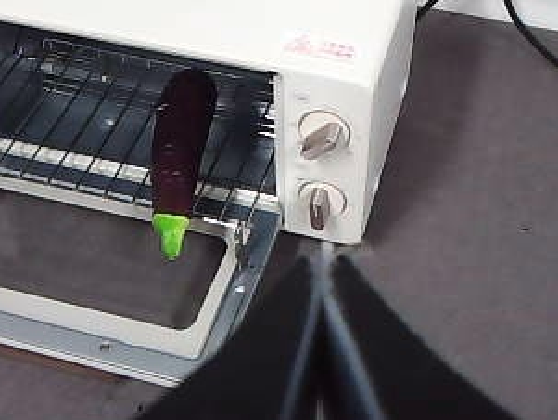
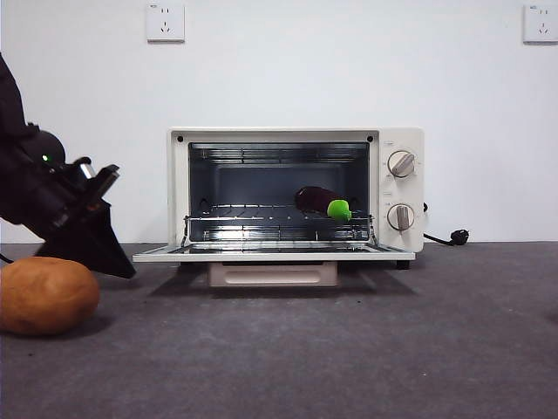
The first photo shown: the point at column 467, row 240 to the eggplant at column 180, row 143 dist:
264 millimeters
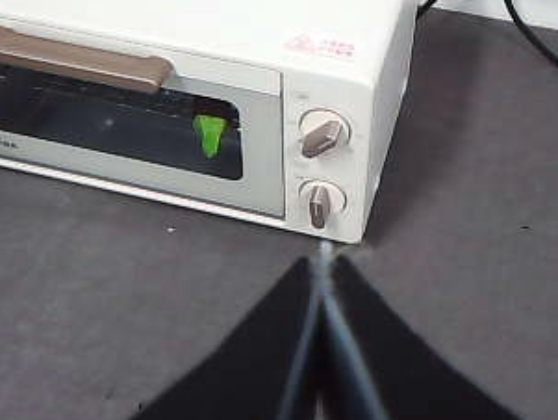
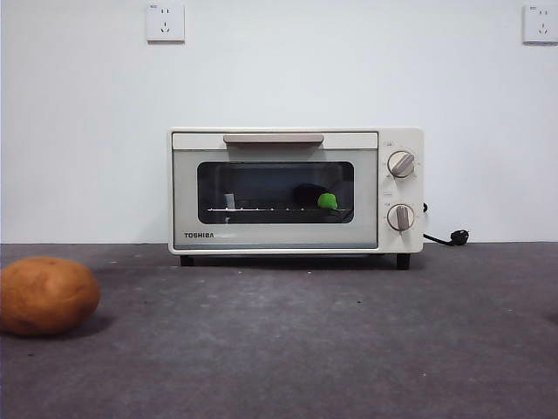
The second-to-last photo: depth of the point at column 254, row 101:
586 millimeters
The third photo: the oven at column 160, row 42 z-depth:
570 millimeters
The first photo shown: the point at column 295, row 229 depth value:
687 millimeters
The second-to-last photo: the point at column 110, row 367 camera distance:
645 millimeters
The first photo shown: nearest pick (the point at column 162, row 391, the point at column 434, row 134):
the point at column 162, row 391
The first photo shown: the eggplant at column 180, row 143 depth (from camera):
633 millimeters
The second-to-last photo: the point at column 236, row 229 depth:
724 millimeters
